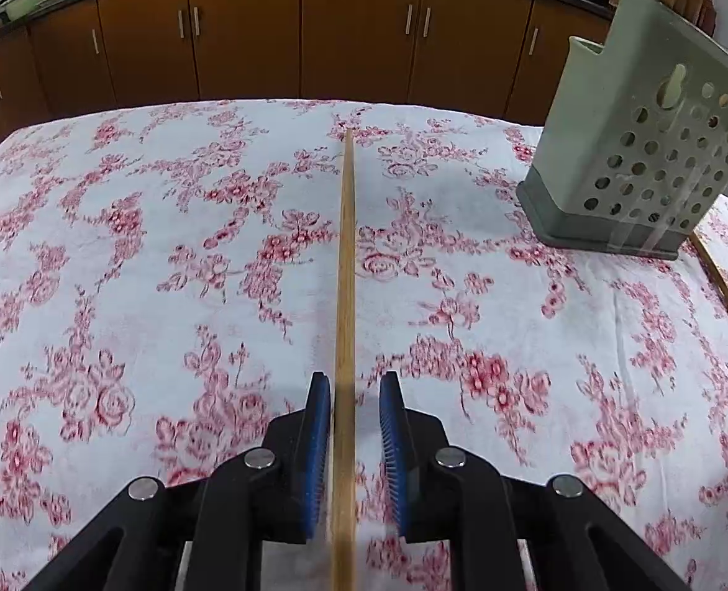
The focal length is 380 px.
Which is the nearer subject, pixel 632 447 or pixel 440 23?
pixel 632 447

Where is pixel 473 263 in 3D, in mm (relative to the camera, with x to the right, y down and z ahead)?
(53, -15, 180)

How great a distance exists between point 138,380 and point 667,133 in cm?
26.1

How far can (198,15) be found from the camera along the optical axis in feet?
3.061

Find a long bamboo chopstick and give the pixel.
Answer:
(345,321)

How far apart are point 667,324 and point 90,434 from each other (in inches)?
11.05

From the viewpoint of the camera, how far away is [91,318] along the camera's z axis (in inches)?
5.45

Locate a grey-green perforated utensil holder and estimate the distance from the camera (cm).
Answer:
(645,153), 14.4 cm

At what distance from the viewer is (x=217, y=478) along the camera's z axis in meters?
0.068

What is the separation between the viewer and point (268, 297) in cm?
15.6

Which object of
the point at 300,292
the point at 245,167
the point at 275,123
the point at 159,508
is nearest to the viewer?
the point at 159,508

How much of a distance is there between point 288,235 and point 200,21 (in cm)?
128.1

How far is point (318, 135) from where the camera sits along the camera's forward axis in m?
0.238

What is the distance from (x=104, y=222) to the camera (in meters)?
0.177

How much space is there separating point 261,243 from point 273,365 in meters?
0.065

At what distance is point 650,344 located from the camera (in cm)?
15.7

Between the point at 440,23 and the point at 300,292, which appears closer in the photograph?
the point at 300,292

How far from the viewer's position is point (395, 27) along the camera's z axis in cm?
102.6

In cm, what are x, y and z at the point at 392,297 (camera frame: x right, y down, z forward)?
(1.2, 0.1, 16.2)
